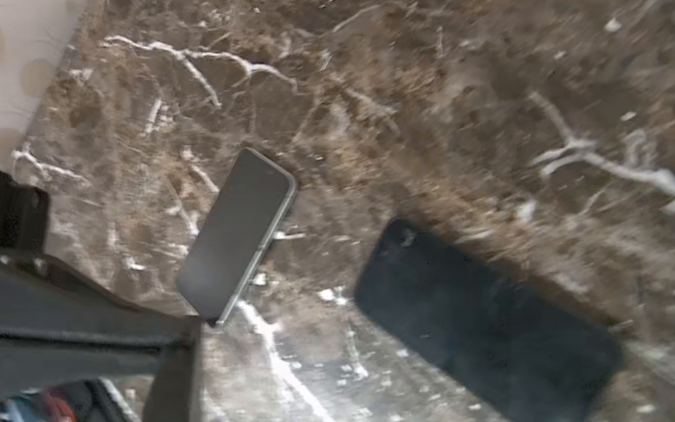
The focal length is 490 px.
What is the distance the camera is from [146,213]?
0.49 metres

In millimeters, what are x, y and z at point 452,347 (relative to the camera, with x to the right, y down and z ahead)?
(68, 81, 346)

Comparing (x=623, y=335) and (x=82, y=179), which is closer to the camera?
(x=623, y=335)

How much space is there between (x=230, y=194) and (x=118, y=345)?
0.31 m

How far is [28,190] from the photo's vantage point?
0.579 feet

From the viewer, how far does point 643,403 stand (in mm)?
315

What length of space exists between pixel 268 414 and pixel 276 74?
0.901ft

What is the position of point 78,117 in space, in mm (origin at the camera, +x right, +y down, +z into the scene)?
(-328, -111, 565)

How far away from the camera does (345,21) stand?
0.43 metres

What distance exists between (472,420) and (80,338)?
0.28m

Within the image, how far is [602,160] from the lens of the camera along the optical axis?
13.41 inches

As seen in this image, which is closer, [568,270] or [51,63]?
[568,270]

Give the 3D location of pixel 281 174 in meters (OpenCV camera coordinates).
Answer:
(-0.052, -0.030, 0.428)

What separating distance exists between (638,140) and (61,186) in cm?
56.2

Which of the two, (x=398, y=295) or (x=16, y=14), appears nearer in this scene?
(x=398, y=295)

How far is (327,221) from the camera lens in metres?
0.41

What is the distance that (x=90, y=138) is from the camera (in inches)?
21.55

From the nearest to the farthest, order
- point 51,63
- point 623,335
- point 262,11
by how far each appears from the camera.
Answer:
point 623,335, point 262,11, point 51,63

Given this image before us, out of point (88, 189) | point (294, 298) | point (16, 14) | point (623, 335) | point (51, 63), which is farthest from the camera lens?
point (51, 63)

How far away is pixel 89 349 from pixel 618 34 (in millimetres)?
352

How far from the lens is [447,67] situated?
387 mm

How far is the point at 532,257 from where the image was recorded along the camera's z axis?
0.35 m

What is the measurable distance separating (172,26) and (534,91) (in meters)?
0.37
